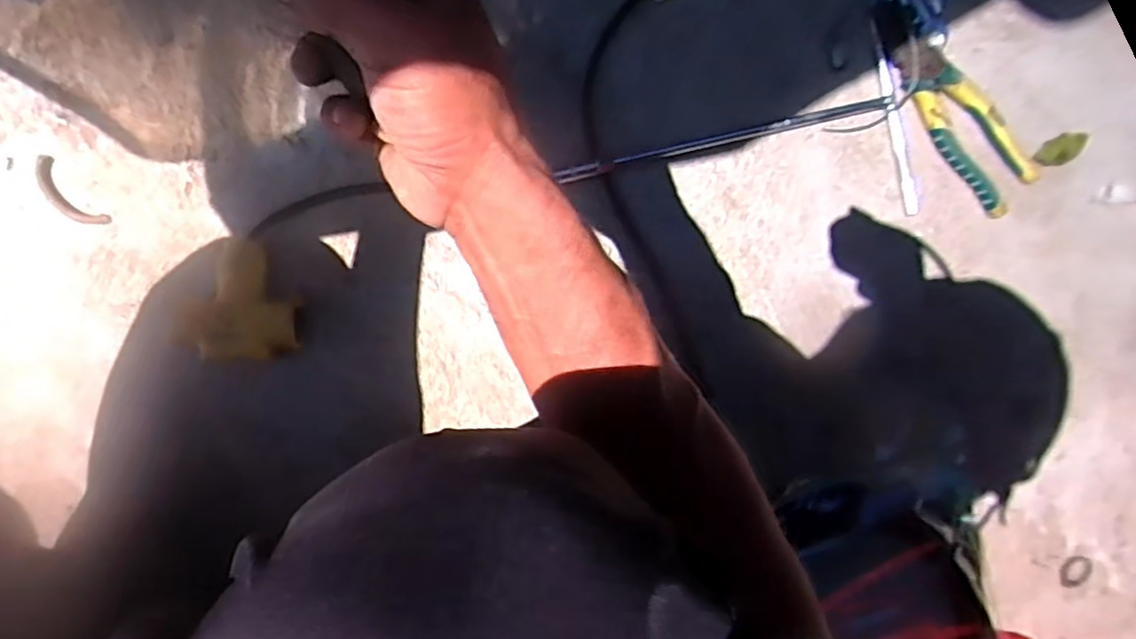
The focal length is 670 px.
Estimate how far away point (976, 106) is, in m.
0.530
